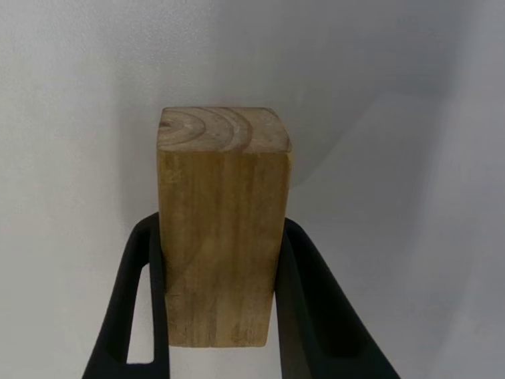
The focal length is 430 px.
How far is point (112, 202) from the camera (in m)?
0.141
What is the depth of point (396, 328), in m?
0.155
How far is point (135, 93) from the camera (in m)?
0.122
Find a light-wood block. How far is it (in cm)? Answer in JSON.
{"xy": [222, 228], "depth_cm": 10.3}
